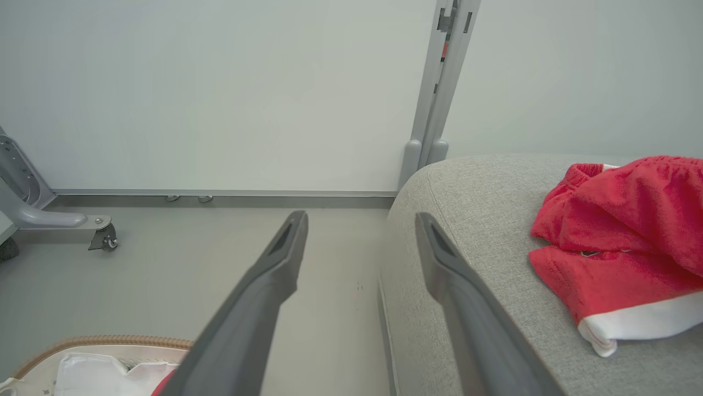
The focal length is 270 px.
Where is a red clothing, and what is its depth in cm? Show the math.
Pixel: (625, 236)
Endpoints: (615, 166), (615, 350)
Size in the image = 350 - 166 = 184 px
Actual size: about 12.8 cm
Distance from the camera = focal length * actual size / size in the image = 270 * 12.8 / 184 = 18.8 cm
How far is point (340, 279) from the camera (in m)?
0.608
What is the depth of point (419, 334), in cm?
27.7
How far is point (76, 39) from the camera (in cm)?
47.7
